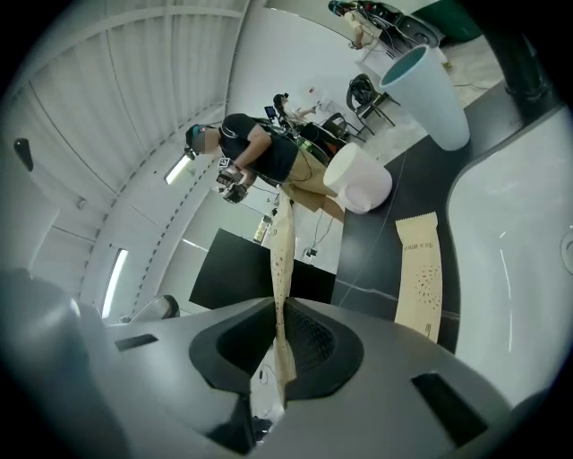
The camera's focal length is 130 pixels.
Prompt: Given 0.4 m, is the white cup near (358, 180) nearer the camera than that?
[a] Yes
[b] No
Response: a

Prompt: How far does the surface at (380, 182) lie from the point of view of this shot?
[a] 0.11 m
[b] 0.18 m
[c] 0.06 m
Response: b

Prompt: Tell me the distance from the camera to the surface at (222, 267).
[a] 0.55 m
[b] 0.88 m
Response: a

